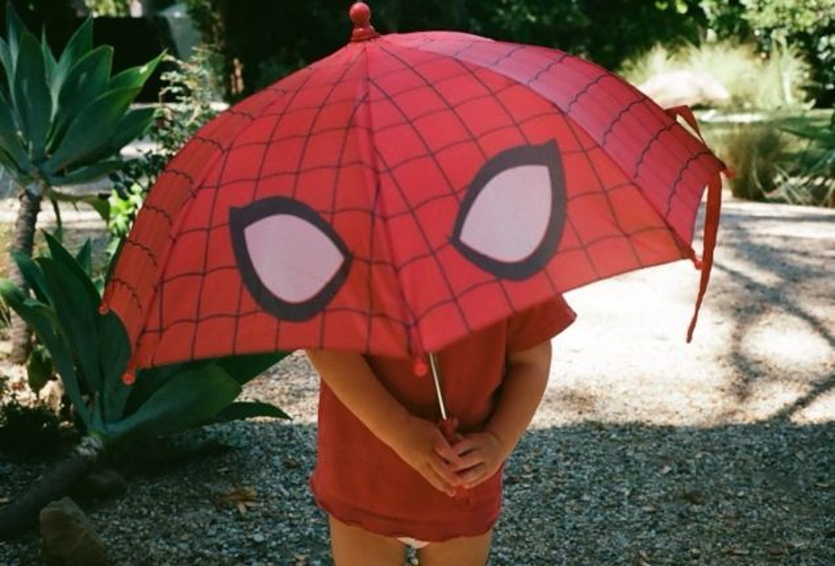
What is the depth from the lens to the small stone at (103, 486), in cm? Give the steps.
Edges: (72, 489), (126, 484)
Real span across the line of sight ≈ 16.3 cm
Span in the image = sqrt((126 - 72)^2 + (489 - 484)^2) = 54 px
Focal length ≈ 1030 px
Distance from the camera = focal length * real span / span in the image = 1030 * 16.3 / 54 = 310.9 cm
